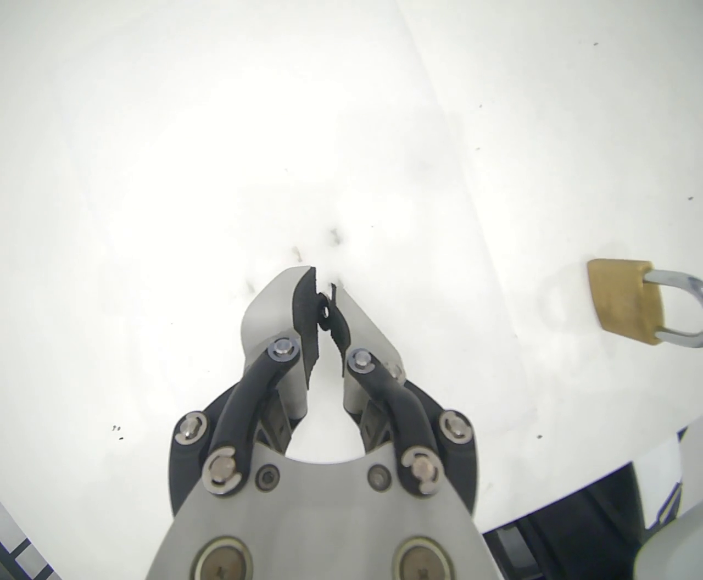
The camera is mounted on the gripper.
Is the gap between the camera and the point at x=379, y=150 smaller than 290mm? Yes.
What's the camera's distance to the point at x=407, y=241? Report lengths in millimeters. Approx. 145mm.
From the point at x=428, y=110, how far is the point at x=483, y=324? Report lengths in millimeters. Approx. 122mm.
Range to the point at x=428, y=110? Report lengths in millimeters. Approx. 136mm.
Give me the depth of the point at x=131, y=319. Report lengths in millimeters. Approx. 154mm.
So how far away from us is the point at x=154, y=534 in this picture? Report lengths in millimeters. Approx. 174mm.
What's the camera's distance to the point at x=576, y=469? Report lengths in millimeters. Approx. 164mm.
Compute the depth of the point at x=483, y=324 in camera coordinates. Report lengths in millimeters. Approx. 151mm.
